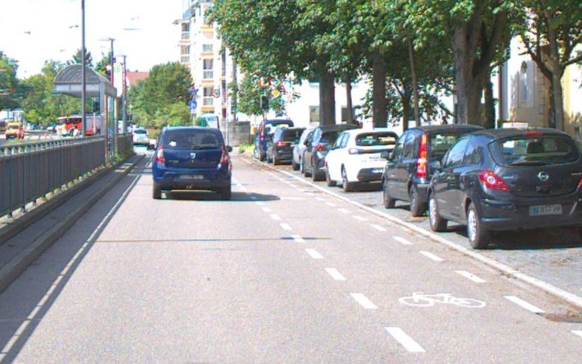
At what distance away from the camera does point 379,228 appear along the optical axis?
1889 cm

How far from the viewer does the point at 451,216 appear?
17958 millimetres

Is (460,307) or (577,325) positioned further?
(460,307)

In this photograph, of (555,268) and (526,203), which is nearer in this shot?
(555,268)

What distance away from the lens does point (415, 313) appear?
414 inches

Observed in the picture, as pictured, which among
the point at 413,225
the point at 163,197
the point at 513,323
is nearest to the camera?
the point at 513,323

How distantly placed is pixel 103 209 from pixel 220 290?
1090cm

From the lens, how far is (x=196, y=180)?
81.2 feet

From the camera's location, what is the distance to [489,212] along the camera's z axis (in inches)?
620

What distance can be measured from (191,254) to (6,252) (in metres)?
2.37

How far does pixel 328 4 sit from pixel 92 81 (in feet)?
26.6

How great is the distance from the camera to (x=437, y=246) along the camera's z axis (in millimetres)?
16394

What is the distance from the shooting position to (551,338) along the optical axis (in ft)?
31.2

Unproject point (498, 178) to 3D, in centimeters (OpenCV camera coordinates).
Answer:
(263, -5, 1571)

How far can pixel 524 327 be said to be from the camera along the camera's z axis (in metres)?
9.94

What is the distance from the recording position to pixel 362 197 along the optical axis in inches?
1062

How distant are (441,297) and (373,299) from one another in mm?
775

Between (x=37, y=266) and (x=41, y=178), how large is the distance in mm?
6812

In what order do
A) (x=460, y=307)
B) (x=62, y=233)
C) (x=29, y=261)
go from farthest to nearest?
1. (x=62, y=233)
2. (x=29, y=261)
3. (x=460, y=307)

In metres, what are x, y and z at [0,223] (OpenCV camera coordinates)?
(-3.63, 0.50, 15.05)

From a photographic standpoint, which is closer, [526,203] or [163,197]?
[526,203]

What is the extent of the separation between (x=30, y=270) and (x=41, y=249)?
56.6 inches

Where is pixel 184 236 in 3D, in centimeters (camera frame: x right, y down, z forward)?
(-150, 73, 1707)
